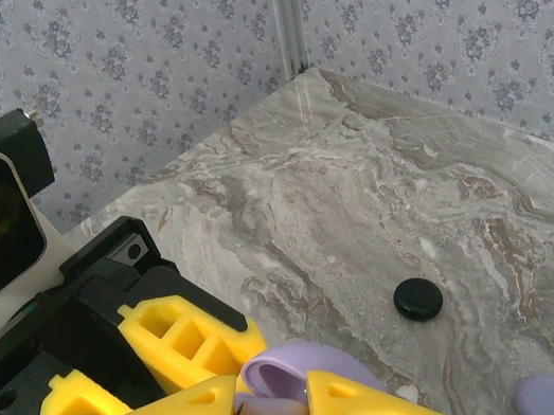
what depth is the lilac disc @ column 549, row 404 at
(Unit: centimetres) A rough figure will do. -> 34 cm
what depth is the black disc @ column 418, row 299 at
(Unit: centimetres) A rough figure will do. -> 43 cm
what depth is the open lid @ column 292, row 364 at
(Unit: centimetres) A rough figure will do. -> 10 cm
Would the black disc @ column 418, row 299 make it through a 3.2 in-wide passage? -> Yep
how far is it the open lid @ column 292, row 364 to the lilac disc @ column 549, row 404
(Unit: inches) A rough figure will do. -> 14 in
